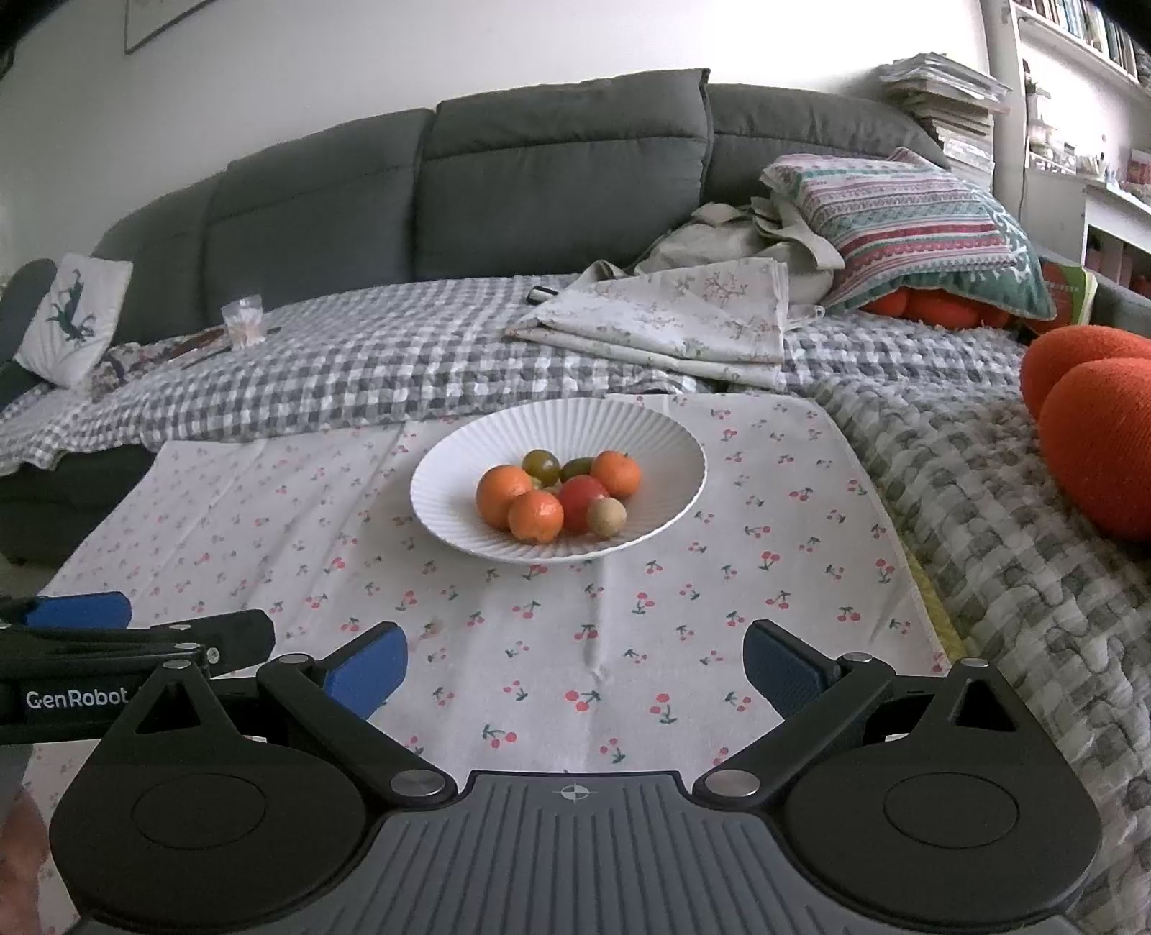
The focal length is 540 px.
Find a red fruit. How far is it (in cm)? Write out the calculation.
Location: (581, 488)
Edges: (563, 527), (592, 478)
Size in pixels = sqrt((592 - 563)^2 + (527 - 478)^2) = 57 px
Actual size: about 3.9 cm
Depth = focal length * actual size / size in pixels = 540 * 3.9 / 57 = 36.9 cm
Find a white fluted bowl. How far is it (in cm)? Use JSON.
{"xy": [581, 426], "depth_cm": 46.7}
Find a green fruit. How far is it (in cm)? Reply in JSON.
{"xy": [545, 465], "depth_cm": 41.6}
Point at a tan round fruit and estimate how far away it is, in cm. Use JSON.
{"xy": [605, 514], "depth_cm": 33.0}
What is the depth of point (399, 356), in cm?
59.3
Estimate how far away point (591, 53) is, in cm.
95.2
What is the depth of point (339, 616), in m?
0.336
